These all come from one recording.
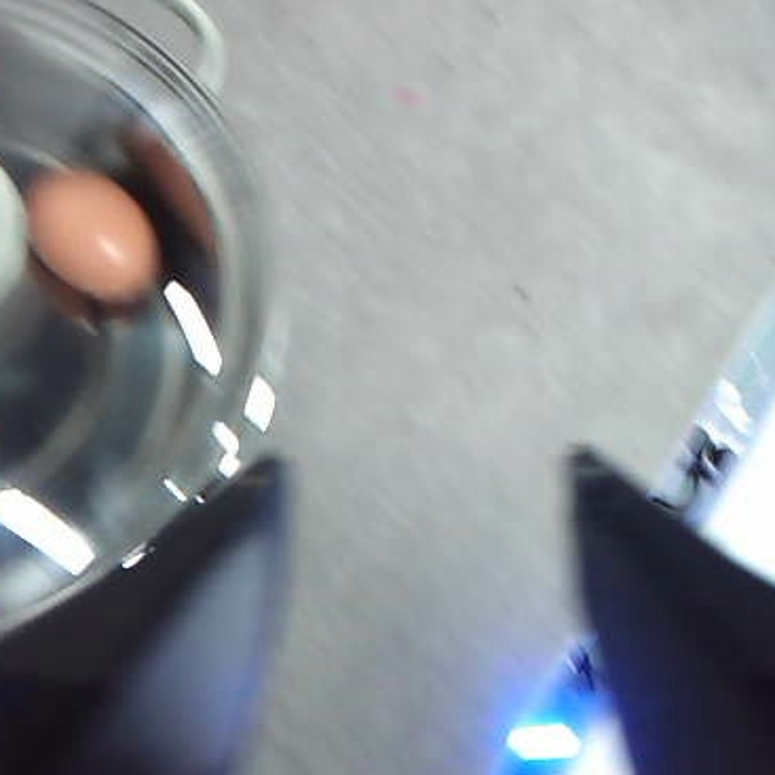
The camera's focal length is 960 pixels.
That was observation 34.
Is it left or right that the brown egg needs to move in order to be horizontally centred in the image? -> right
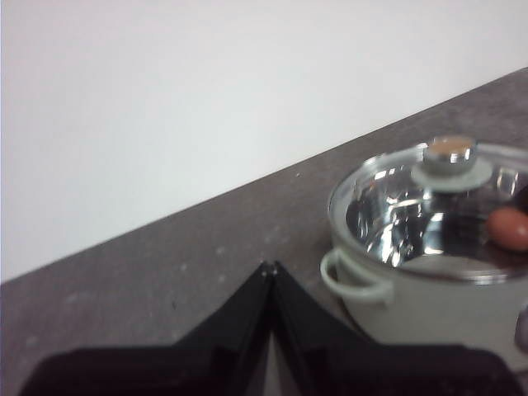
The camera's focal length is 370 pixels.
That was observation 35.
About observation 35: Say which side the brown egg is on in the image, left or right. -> right
